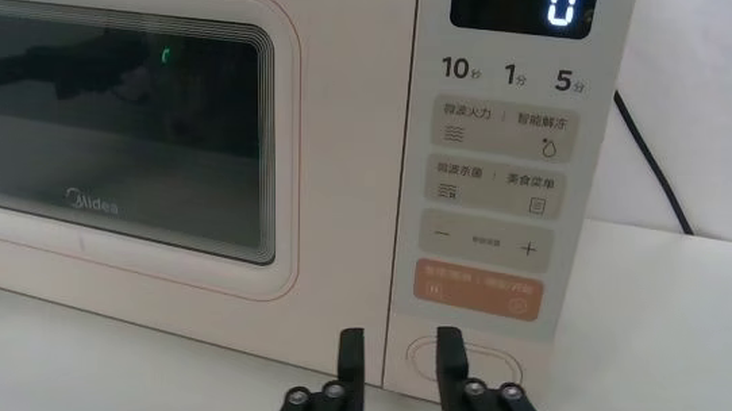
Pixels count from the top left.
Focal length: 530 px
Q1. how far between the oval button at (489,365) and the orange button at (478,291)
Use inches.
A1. 1.7 in

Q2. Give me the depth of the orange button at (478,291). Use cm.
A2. 24.9 cm

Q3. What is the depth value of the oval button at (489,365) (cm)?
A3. 26.3 cm

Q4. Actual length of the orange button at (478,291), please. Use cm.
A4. 5.9 cm

